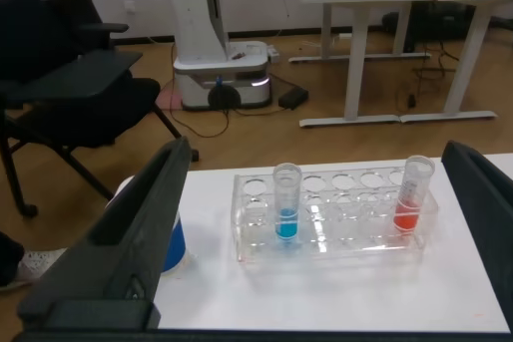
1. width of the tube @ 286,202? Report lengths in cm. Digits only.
2.9
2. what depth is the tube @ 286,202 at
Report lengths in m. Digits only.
0.353
